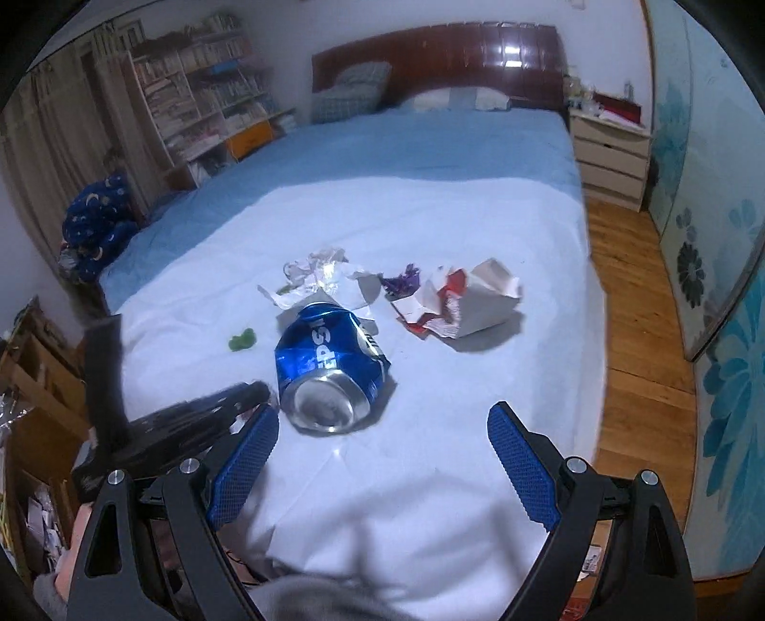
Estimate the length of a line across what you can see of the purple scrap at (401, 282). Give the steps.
Physical span ≈ 4.7 cm
Opposite edges: (383, 289), (419, 276)
Span in the image = √((419 - 383)² + (289 - 276)²) = 38 px
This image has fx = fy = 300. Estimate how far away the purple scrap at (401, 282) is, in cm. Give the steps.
Distance from the camera = focal length × physical span / span in the image = 300 × 4.7 / 38 = 37.1 cm
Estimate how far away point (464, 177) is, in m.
0.613
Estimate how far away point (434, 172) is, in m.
0.668
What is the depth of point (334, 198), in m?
0.666
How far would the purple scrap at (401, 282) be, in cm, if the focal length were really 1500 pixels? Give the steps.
Distance from the camera = focal length × physical span / span in the image = 1500 × 4.7 / 38 = 185.5 cm
